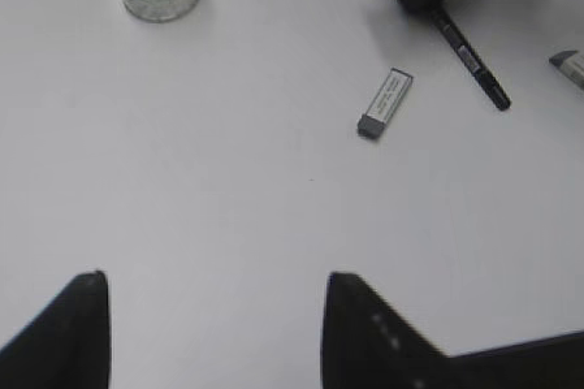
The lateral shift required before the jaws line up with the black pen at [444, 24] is 170 millimeters to the right.
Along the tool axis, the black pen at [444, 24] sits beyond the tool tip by 363 millimeters.
